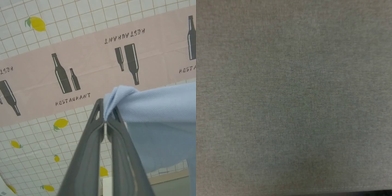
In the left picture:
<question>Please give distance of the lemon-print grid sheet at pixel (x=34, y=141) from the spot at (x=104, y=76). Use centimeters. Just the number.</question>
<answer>49</answer>
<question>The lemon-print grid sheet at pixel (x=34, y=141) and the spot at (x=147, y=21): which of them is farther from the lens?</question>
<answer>lemon-print grid sheet at pixel (x=34, y=141)</answer>
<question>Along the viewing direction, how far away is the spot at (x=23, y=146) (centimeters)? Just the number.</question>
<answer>71</answer>
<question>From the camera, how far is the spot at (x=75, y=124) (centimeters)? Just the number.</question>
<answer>66</answer>
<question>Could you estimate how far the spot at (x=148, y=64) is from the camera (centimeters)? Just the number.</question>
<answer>58</answer>
